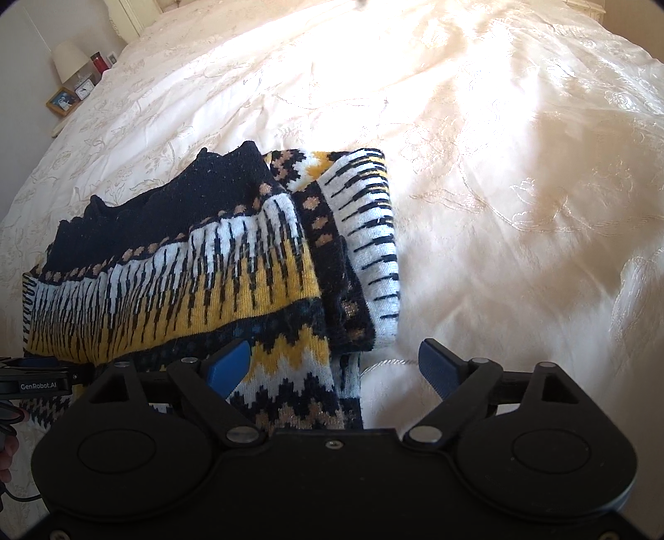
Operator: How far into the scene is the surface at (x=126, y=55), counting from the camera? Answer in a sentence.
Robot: The depth is 30.3 inches.
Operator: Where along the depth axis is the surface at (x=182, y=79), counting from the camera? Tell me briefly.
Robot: 17.8 inches, roughly.
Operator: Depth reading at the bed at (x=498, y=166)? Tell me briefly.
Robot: 8.1 inches or so.
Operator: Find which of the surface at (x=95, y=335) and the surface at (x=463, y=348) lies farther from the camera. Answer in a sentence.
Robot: The surface at (x=95, y=335) is deeper.
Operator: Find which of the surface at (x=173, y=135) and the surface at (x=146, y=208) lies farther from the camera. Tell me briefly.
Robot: Looks like the surface at (x=173, y=135).
